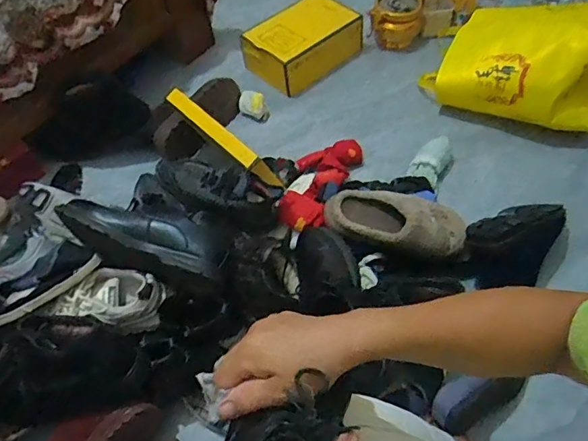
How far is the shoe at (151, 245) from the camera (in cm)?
79.4
